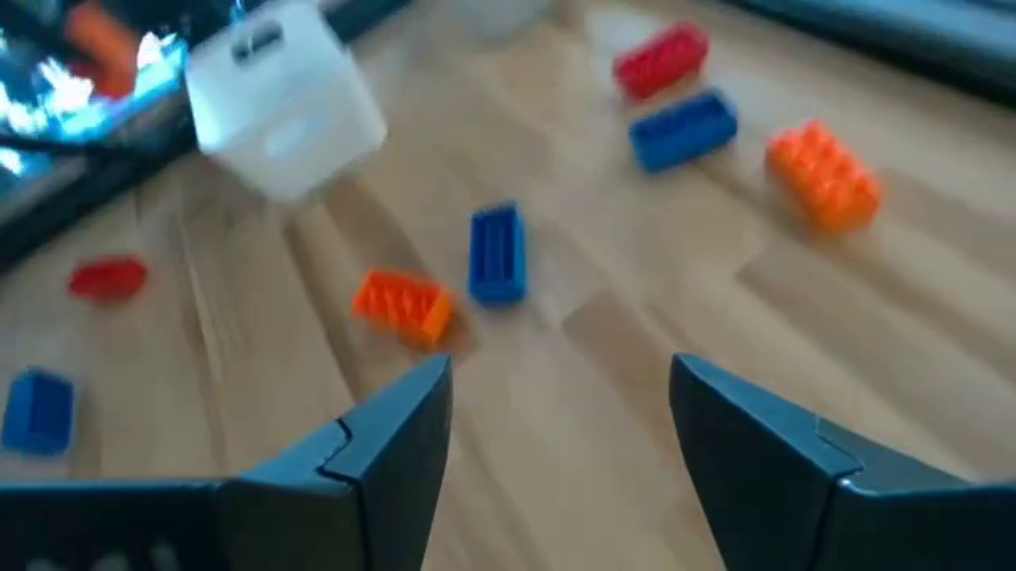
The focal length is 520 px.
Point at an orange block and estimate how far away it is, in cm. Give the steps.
Pixel: (827, 176)
Edge pixels: (779, 133), (865, 223)
Apparent span = sqrt((865 - 779)^2 + (223 - 133)^2) = 124 px
Physical span: about 7.2 cm
Distance = focal length * physical span / apparent span = 520 * 7.2 / 124 = 30.2 cm
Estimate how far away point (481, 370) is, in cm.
31.0
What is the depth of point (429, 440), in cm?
8.5
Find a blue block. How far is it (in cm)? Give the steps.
Pixel: (692, 127)
Edge pixels: (636, 152), (732, 111)
Apparent span = sqrt((732 - 636)^2 + (152 - 111)^2) = 104 px
Physical span: about 6.8 cm
Distance = focal length * physical span / apparent span = 520 * 6.8 / 104 = 34.0 cm
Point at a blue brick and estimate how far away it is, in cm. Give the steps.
Pixel: (40, 398)
Edge pixels: (34, 452), (43, 371)
Apparent span = sqrt((43 - 34)^2 + (452 - 371)^2) = 81 px
Physical span: about 6.2 cm
Distance = focal length * physical span / apparent span = 520 * 6.2 / 81 = 39.8 cm
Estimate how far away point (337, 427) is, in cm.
7.2
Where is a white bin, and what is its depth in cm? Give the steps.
Pixel: (283, 105)
Edge pixels: (202, 151), (352, 58)
Apparent span = sqrt((352 - 202)^2 + (151 - 58)^2) = 176 px
Physical span: about 13.7 cm
Distance = focal length * physical span / apparent span = 520 * 13.7 / 176 = 40.5 cm
